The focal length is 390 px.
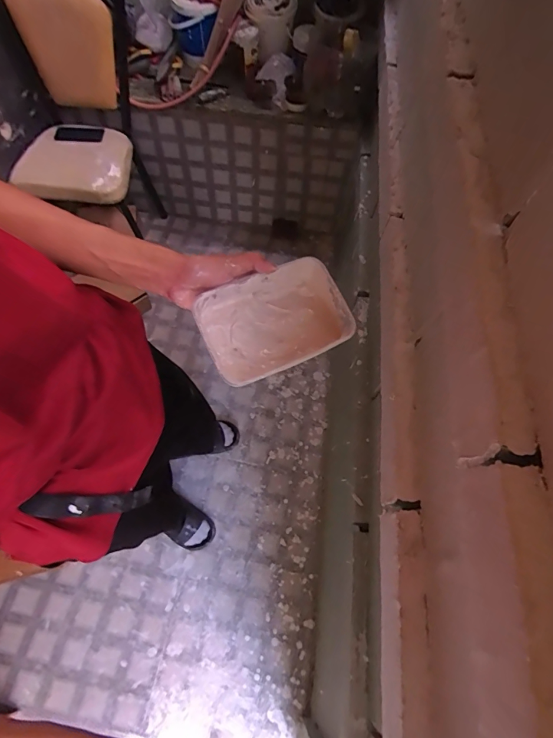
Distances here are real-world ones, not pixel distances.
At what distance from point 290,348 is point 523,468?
10.25 inches

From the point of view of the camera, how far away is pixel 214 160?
157.9 centimetres

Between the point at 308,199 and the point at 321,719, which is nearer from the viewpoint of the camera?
the point at 321,719

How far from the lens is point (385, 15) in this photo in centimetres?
128.6

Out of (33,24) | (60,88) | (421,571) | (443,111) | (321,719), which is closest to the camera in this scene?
(421,571)

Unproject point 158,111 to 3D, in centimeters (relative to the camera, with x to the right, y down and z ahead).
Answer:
(-43.0, -93.9, 143.5)

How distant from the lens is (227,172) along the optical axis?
1.664 metres

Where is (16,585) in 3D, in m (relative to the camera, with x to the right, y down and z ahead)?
(-0.838, 0.697, 1.262)

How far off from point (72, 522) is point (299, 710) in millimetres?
1149

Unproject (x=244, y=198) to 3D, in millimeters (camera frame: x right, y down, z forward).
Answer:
(-150, -795, 1827)

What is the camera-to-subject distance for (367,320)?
42.90 inches

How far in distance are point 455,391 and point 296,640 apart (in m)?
1.131

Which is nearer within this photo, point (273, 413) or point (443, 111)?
point (443, 111)

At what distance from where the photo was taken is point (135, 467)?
506mm

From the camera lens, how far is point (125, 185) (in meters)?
1.389

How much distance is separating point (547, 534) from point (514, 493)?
3.7cm

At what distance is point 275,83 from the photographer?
138.5 centimetres

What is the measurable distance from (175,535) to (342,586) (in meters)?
0.572

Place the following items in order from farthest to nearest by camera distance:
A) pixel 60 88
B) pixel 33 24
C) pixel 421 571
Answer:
1. pixel 60 88
2. pixel 33 24
3. pixel 421 571

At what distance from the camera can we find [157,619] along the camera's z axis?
1.239m

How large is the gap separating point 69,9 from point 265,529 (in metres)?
1.690

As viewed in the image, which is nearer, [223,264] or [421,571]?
[223,264]

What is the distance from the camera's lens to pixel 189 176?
1686mm
